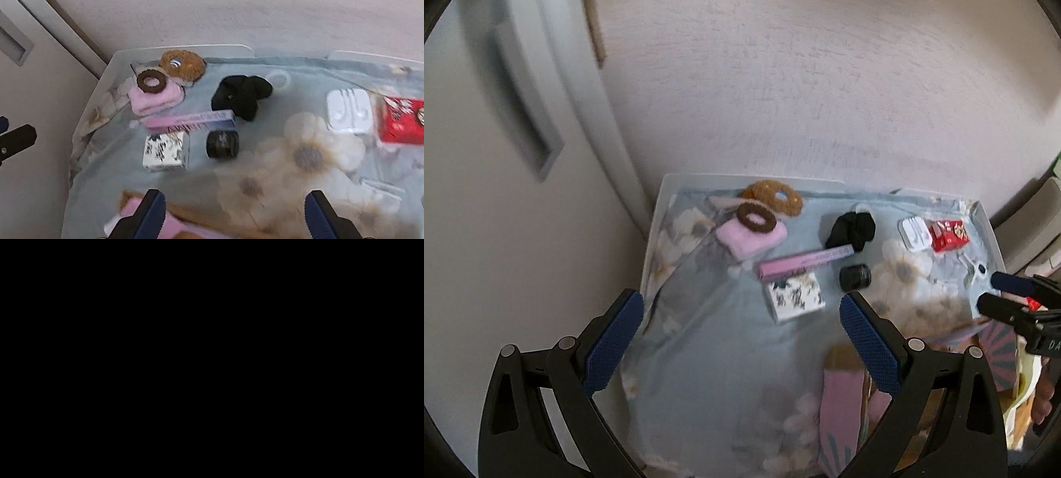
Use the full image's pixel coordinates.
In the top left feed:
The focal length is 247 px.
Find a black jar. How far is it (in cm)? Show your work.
Position in the image: (221, 144)
Opposite edges: (206, 145), (238, 145)
Size in the image = 238 - 206 = 32 px
Real size ≈ 3.9 cm
Depth = focal length * real size / size in the image = 247 * 3.9 / 32 = 30.1 cm
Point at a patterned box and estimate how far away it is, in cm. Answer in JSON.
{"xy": [166, 150], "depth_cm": 31.9}
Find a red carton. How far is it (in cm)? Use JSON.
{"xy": [411, 119], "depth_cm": 22.8}
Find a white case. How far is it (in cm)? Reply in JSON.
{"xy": [347, 110], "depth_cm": 26.8}
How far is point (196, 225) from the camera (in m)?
0.250
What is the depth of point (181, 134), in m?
0.323
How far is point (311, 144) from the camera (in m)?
0.263
